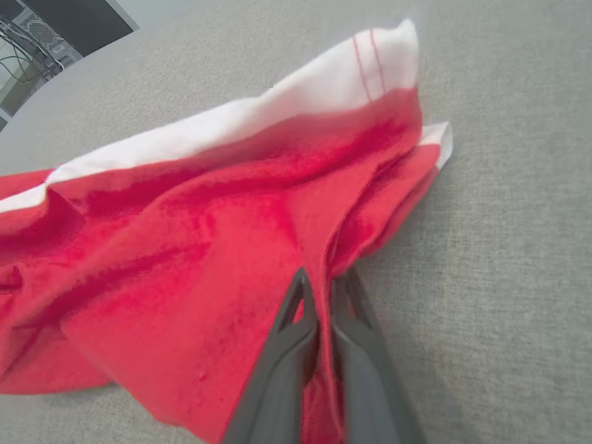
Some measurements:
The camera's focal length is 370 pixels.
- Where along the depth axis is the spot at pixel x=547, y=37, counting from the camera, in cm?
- 14.3 cm
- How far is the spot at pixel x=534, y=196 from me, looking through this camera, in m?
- 0.116 m
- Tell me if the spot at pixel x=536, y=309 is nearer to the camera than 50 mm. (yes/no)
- No
